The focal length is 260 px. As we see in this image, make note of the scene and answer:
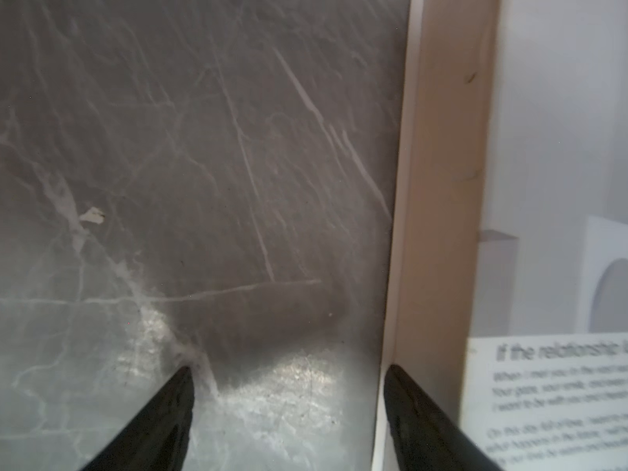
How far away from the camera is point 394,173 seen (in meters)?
0.122

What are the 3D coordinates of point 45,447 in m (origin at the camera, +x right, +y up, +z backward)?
(-0.102, -0.075, -0.092)

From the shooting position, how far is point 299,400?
119 mm

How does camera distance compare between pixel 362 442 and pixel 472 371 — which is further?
pixel 362 442

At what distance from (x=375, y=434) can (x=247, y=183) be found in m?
0.125

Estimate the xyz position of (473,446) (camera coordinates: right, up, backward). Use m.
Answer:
(0.037, -0.046, -0.066)

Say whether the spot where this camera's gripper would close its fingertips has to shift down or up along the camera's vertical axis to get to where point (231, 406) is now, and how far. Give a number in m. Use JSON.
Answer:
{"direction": "down", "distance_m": 0.018}

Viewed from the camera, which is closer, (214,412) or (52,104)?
(52,104)

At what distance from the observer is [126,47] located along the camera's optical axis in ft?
0.289

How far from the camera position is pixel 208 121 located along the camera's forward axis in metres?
0.098

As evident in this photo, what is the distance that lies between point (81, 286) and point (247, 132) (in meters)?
0.083

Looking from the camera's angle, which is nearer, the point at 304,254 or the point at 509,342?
the point at 509,342

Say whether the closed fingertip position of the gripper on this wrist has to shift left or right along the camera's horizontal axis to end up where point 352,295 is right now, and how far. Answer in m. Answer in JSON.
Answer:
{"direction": "right", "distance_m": 0.026}

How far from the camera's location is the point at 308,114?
10.9 cm

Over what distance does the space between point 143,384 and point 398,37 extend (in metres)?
0.171

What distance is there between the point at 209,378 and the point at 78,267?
6.4 cm

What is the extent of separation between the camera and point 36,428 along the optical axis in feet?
0.296

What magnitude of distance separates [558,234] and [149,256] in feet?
0.463

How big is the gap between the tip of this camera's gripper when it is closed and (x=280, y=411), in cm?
3.2

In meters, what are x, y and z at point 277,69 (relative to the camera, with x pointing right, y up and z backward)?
(-0.015, 0.062, -0.104)

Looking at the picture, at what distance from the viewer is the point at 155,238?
0.315 feet

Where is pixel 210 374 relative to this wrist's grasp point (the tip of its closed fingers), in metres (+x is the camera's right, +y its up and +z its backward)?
(-0.033, -0.005, -0.012)

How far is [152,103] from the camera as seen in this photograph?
92 millimetres

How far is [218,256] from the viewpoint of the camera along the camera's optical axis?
0.339 feet

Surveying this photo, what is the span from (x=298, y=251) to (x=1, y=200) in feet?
0.351
